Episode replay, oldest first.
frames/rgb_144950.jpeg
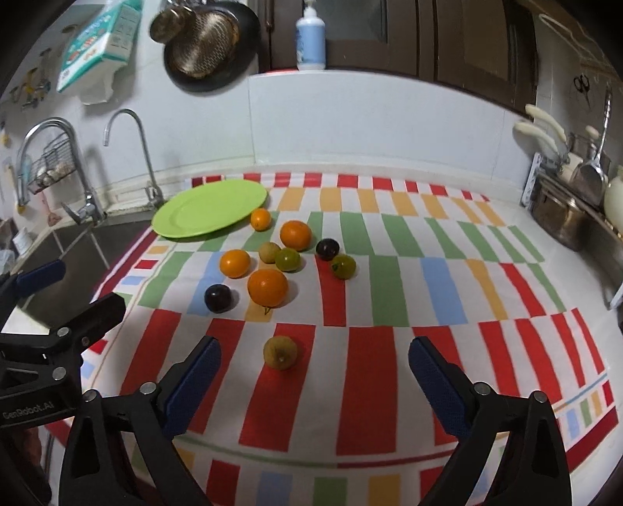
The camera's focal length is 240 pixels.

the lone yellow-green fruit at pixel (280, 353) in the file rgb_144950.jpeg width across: 2.8 cm.
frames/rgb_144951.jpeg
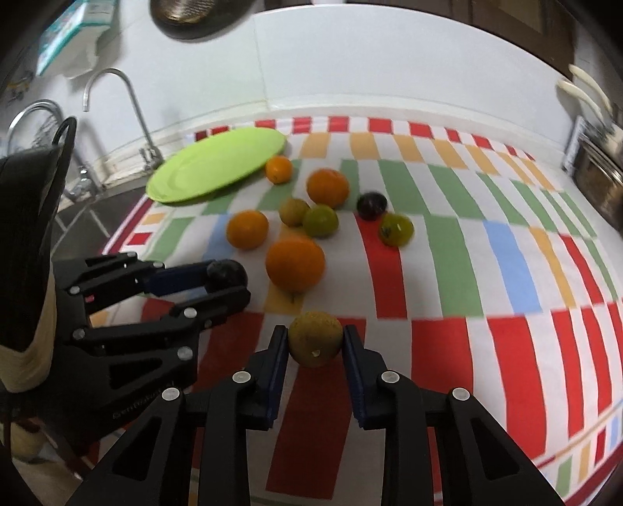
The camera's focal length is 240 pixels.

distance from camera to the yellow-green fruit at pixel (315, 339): 10.2 cm.
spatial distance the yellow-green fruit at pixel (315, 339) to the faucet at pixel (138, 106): 47.9 cm.
